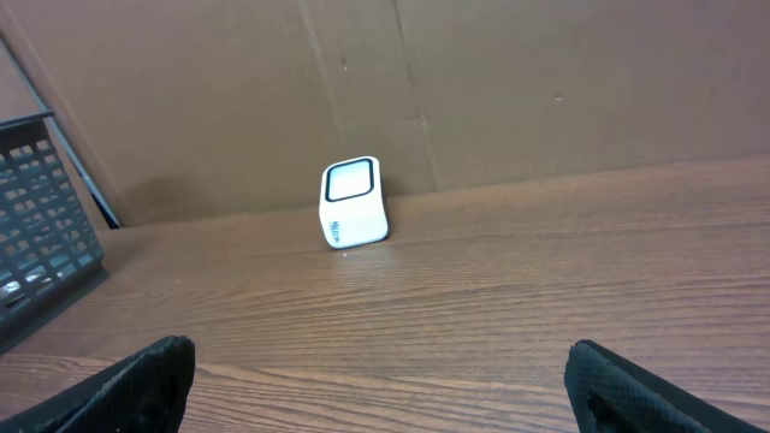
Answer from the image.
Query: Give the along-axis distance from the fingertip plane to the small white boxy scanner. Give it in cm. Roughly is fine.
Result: ~41 centimeters.
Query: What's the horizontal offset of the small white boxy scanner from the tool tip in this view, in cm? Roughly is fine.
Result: Left 4 centimeters.
